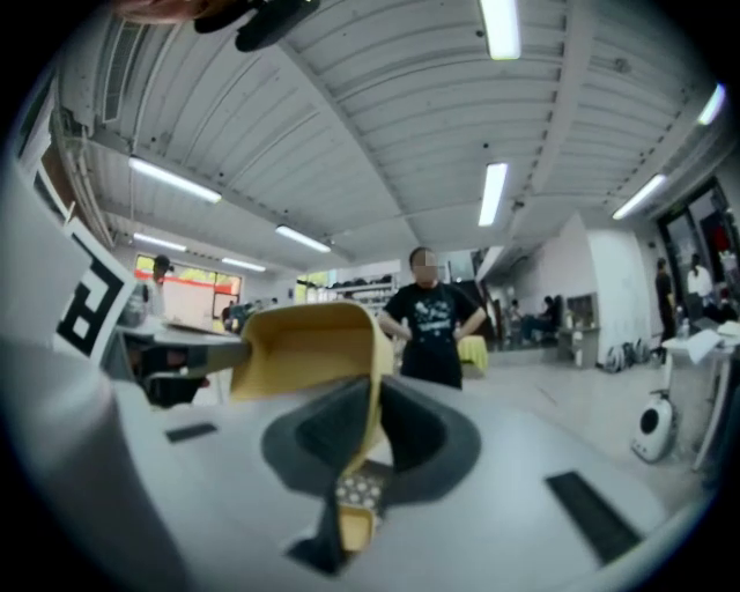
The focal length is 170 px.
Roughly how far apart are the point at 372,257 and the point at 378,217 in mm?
1630

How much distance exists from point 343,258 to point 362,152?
308.2 centimetres

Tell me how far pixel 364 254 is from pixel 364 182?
8.624 feet

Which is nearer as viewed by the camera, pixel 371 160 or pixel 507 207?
pixel 371 160

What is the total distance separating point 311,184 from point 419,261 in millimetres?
1953

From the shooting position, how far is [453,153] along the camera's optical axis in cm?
154.5

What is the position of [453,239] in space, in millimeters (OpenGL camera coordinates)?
(1819, 1173, -3758)

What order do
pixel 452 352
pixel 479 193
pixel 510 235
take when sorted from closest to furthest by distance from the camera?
pixel 452 352
pixel 479 193
pixel 510 235

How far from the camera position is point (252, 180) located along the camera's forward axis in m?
1.79

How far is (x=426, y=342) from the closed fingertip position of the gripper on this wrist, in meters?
0.95

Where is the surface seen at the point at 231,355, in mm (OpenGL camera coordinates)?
(-133, -61, -128)

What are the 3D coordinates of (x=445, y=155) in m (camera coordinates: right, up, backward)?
(0.793, 1.528, -1.596)

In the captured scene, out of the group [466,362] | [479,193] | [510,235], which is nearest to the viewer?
[479,193]

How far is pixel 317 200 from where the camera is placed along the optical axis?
2.40m

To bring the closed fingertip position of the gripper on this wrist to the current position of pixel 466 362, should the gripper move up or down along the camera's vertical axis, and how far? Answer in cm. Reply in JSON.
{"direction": "down", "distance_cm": 118.4}

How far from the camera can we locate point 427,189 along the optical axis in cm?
218.5

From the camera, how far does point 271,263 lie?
4348 millimetres

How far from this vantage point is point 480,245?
351.0 centimetres

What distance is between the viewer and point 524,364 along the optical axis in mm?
2700

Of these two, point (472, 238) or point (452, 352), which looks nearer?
point (452, 352)

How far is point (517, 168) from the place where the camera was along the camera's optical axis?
61.19 inches

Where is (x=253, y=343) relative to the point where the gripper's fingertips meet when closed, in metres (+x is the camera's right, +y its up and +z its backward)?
(-0.128, -0.006, -0.058)

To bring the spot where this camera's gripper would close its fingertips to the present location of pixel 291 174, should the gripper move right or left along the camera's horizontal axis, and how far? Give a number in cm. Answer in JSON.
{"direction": "left", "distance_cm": 104.6}

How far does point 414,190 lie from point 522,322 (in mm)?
4104

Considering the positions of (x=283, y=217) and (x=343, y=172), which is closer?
(x=343, y=172)

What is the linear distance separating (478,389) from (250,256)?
5.49m

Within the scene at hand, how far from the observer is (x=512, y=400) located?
1579mm
